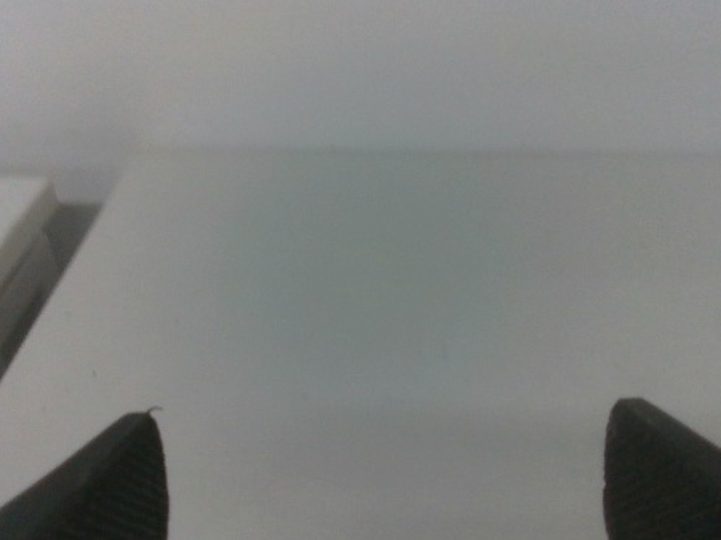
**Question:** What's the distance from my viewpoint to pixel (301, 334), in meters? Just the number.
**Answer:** 0.436

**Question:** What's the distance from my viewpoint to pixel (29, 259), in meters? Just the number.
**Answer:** 0.546

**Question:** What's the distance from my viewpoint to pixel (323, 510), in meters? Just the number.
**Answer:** 0.333

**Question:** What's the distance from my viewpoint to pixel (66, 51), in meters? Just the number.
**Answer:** 0.603

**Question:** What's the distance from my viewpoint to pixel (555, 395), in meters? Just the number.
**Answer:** 0.395

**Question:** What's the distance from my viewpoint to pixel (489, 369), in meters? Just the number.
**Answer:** 0.409

